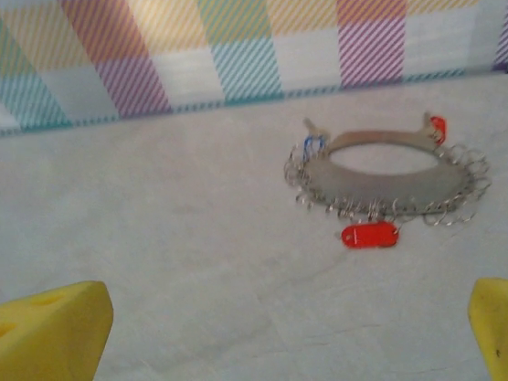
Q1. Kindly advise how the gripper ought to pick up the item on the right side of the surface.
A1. Grasp the solid band firmly and lift slowly, so that the small loops hanging from it do not snag.

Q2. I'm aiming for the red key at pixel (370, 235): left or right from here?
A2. Hmm, right.

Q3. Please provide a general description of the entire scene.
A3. A greyish metallic ring-shaped band, hung with many small wire loops and a few red and blue tags, rests on a pale surface. Behind it lies a fabric with a multicoloured pattern of checks and stripes. Yellow gripper fingers are visible at the lower left and lower right edges.

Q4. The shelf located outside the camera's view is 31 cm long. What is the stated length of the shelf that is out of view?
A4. It is 31 cm.

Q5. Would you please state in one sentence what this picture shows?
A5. The picture shows a ring-shaped metallic object with small wire loops and coloured tags on a light surface, viewed between two yellow gripper fingers.

